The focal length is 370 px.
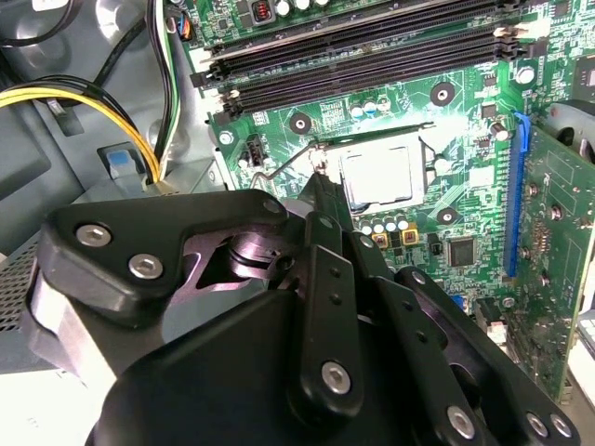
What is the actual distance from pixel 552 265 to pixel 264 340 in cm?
16.7

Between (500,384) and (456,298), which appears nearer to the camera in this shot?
(500,384)

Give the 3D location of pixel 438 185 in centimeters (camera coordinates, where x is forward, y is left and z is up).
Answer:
(21.5, -8.3, 2.1)

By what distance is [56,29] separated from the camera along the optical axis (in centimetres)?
13.2

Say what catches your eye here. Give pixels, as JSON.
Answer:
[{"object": "thin wire retention lever", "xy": [289, 161]}]

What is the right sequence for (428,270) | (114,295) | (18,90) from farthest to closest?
(428,270) > (18,90) > (114,295)

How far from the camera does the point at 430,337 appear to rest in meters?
0.09

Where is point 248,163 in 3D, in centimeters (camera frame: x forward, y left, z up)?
(21.7, 2.8, 3.4)

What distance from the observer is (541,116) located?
188 mm

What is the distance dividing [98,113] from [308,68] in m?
0.13

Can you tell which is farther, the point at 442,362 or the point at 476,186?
the point at 476,186

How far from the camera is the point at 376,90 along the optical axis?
0.623 ft

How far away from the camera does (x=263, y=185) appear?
22.6 cm

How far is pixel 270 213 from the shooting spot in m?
0.11

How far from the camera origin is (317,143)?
0.21 metres

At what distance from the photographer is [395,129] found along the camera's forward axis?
0.20m

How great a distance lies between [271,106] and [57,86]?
0.317 feet
